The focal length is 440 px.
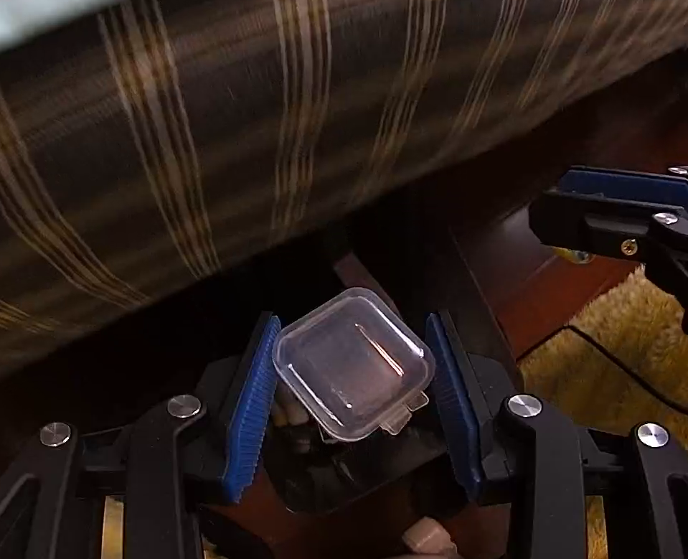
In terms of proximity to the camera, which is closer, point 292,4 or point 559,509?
point 559,509

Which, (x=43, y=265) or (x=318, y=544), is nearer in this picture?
(x=43, y=265)

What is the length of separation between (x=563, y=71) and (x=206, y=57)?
0.181 metres

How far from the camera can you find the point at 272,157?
12.8cm

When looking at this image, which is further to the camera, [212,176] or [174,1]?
[212,176]

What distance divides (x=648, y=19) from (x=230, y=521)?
56.8 centimetres

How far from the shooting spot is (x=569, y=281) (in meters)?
0.621

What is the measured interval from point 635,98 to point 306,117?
1.040 metres

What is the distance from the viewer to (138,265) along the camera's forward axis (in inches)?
5.76

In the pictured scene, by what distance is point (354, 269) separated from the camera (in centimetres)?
41.4

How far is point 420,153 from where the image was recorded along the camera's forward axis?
0.601 ft

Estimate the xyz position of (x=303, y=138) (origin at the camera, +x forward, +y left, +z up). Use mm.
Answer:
(128, 12, 42)

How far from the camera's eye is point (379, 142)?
155mm

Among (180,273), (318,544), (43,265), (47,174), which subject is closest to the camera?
(47,174)

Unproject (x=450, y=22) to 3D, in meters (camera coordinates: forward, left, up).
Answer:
(0.114, -0.032, 0.077)

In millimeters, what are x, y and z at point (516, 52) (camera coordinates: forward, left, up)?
(145, -67, 86)

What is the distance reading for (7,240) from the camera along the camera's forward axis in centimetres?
9.2

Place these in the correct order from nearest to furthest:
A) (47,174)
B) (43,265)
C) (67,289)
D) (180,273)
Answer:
(47,174)
(43,265)
(67,289)
(180,273)

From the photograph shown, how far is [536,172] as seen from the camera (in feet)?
2.153

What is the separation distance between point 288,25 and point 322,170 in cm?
6.6

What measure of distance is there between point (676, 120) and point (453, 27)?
110.6cm

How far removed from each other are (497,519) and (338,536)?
188mm

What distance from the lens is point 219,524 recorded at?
405mm
